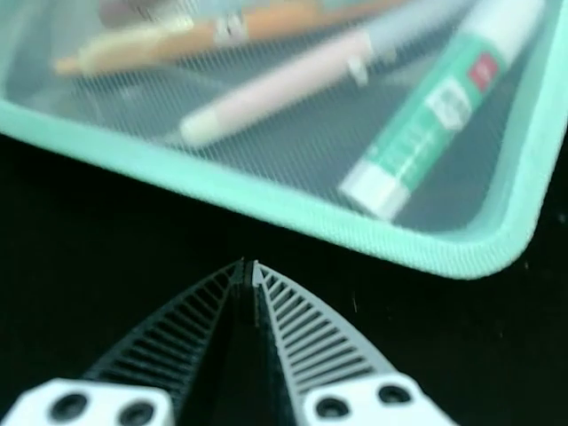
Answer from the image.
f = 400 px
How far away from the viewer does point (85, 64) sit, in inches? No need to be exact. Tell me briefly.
Estimated at 7 inches.
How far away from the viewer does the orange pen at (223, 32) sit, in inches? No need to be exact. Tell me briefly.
Estimated at 7 inches.
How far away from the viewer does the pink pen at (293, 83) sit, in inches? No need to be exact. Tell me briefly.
Estimated at 6 inches.
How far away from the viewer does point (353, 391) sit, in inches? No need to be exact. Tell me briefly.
Estimated at 3 inches.
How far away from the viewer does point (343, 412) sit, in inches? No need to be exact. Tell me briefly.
Estimated at 3 inches.
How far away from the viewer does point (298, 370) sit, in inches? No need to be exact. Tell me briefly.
Estimated at 3 inches.
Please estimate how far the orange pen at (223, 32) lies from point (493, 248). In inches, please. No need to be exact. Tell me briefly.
Estimated: 5 inches.
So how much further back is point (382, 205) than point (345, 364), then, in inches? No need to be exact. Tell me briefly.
Just about 2 inches.
